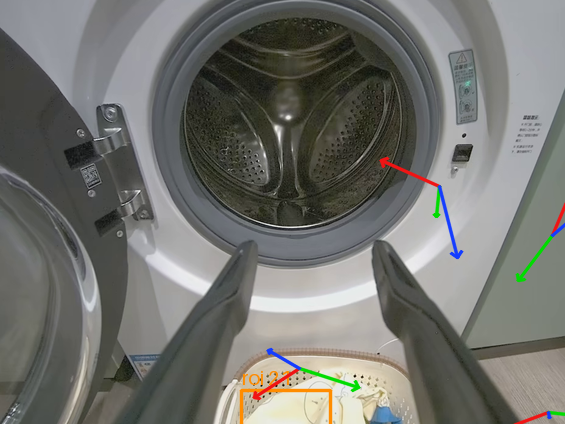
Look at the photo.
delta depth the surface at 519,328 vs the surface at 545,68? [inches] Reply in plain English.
9.4 inches more distance.

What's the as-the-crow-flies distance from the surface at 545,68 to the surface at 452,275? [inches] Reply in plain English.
11.4 inches or so.

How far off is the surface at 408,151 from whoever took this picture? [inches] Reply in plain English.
13.9 inches from the camera.

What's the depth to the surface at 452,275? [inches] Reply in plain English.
Roughly 16.6 inches.

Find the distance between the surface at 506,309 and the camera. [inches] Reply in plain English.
18.6 inches, roughly.

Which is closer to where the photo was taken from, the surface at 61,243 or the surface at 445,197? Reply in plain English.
That's the surface at 61,243.

